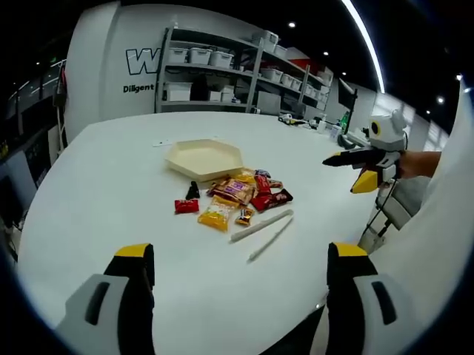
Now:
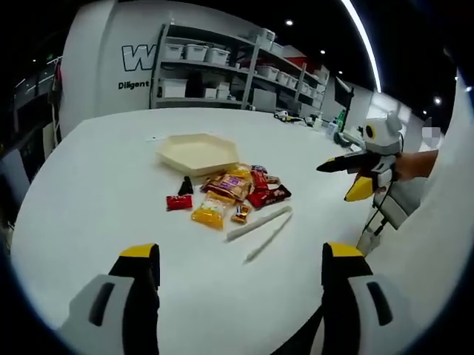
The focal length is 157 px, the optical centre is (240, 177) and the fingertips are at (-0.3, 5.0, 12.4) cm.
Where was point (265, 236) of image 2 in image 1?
[267, 238]
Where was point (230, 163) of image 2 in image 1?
[235, 169]
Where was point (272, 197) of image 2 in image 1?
[275, 201]
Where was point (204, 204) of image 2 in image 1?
[210, 208]
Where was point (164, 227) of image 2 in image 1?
[171, 230]
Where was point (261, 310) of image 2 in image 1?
[261, 308]
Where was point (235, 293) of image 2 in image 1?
[237, 291]
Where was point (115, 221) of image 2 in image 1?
[124, 224]
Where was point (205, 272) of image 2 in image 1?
[210, 271]
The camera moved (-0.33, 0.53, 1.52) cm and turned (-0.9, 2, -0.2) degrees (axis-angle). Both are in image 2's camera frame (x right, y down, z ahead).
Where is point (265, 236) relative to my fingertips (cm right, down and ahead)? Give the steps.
In image 1: (267, 238)
Lens distortion: small
Without the rotation = (267, 238) rotated by (0.9, -2, 0.2) degrees = (261, 235)
Parallax in x = 261 - 265 = -4 px, too small to triangulate
Depth by eye ≈ 23.6 cm
Right of the camera ≈ 4.1 cm
Down from the camera ≈ 9.5 cm
Offset = (right, down, depth) - fingertips = (4.1, 9.5, 23.6) - (-0.3, 5.0, 12.4) = (4.4, 4.5, 11.2) cm
Would the fingertips close on that exact spot? no
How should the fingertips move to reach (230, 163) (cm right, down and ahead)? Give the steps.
In image 1: (235, 169)
Lens distortion: small
Without the rotation = (235, 169) rotated by (0.9, -2, 0.2) degrees = (230, 166)
Parallax in y = 166 - 163 = 3 px, too small to triangulate
Depth by eye ≈ 34.9 cm
Right of the camera = (x - centre x) × depth / focal length = (230 - 240) × 34.9 / 157 = -2.2 cm
Down from the camera = (y - centre y) × depth / focal length = (163 - 177) × 34.9 / 157 = -3.1 cm
Offset = (right, down, depth) - fingertips = (-2.2, -3.1, 34.9) - (-0.3, 5.0, 12.4) = (-1.9, -8.1, 22.5) cm
Would the fingertips close on that exact spot? no
